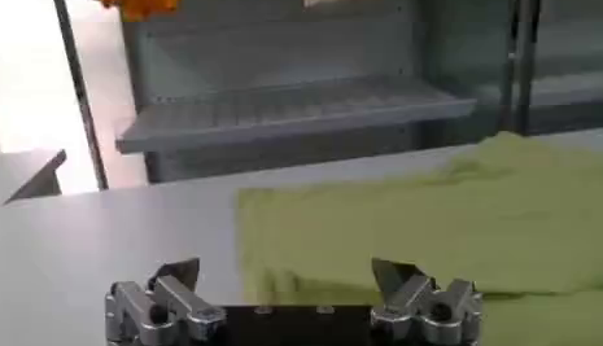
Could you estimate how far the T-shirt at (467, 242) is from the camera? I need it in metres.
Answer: 0.401 m
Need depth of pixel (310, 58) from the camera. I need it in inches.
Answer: 53.8 in
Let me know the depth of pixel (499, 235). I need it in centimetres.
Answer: 41.0 cm
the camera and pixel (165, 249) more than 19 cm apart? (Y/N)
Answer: Y
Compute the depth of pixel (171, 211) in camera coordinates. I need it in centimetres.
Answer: 49.2 cm
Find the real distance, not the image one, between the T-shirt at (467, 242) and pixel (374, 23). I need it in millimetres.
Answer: 1099 mm
